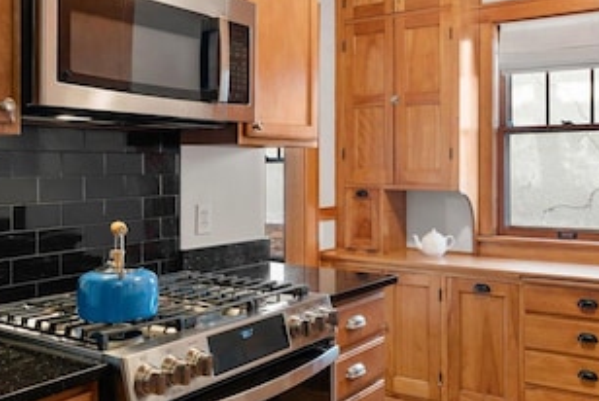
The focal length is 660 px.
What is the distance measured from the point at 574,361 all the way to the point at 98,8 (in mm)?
2672

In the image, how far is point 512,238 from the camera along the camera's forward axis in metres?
3.81

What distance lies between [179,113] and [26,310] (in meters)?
0.68

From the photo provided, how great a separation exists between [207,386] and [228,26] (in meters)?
1.10

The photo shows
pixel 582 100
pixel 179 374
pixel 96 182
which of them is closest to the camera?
pixel 179 374

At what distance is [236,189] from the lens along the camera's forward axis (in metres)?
2.74

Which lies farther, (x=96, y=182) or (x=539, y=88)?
(x=539, y=88)

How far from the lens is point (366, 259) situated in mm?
3856

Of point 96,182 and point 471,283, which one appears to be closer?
point 96,182

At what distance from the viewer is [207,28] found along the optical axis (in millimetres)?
2028

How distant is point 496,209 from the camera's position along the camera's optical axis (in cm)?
391

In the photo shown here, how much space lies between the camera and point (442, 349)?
3.60 m

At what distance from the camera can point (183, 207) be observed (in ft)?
8.33

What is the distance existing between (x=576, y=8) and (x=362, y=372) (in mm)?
2392

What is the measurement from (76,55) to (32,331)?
0.69 m

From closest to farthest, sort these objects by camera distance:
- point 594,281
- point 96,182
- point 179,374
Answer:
point 179,374 → point 96,182 → point 594,281

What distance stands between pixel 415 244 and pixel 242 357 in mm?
2632

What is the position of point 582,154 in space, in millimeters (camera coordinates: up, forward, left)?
(264, 3678, -1636)

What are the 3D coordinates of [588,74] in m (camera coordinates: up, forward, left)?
(0.72, 3.63, -1.66)

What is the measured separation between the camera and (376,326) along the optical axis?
8.24 feet

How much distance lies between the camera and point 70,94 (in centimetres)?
165

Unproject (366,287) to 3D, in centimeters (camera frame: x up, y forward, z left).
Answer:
(-31, 240, -25)

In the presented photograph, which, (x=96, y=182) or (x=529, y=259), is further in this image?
(x=529, y=259)
